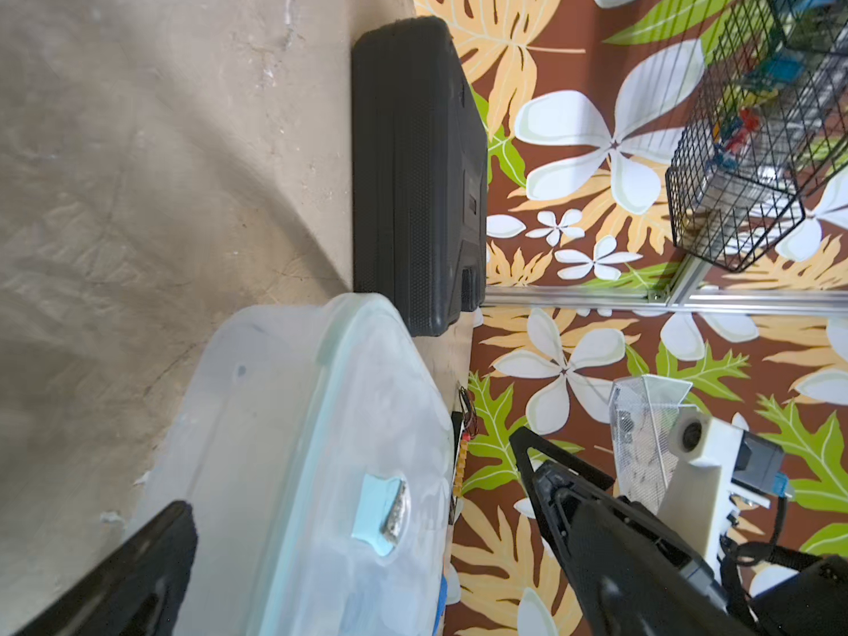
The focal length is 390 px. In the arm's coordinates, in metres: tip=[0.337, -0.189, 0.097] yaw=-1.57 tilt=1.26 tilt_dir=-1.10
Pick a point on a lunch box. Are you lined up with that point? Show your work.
Lunch box: pixel (314, 446)
Going straight down, the gripper lands at: (311, 509)
Error right in the image ≈ 0.002 m
Error up in the image ≈ 0.015 m
Image right, in the arm's axes = (cos(yaw), sin(yaw)) = (cos(-1.57), sin(-1.57)) = (0.001, -1.000)
Image up, in the arm's axes = (-sin(yaw), cos(yaw)) = (1.000, 0.001)
Move = error right × image right + error up × image up = 0.002 × (0.001, -1.000) + 0.015 × (1.000, 0.001) = (0.015, -0.002) m
Goal = tip + move = (0.337, -0.189) + (0.015, -0.002) = (0.352, -0.191) m
Length of the move = √(0.015² + (-0.002)²) = 0.015 m
Lined up (within 0.02 m)? 0.015 < 0.02, so yes
